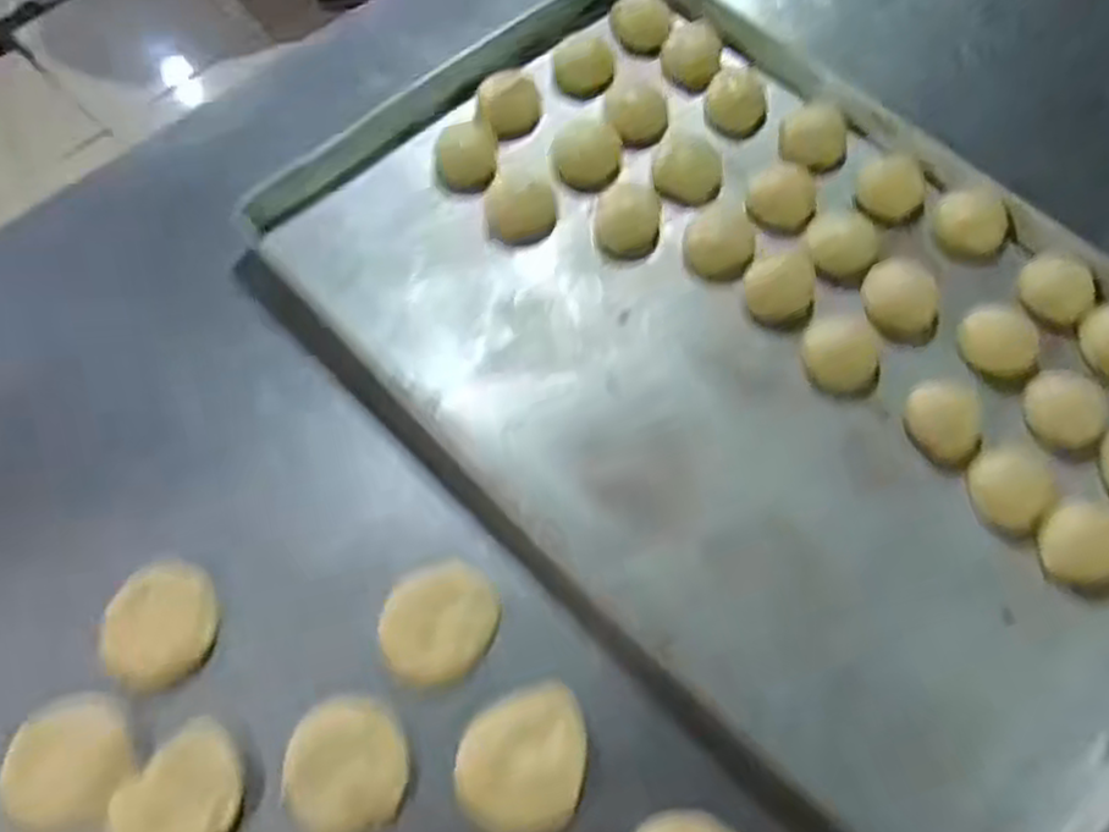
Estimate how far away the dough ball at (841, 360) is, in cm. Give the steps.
Endpoints: (842, 313), (842, 397)
True size ≈ 6.0 cm
Size in the image = 397 - 313 = 84 px
Focal length ≈ 880 px
Distance from the camera = focal length * true size / size in the image = 880 * 6.0 / 84 = 62.9 cm
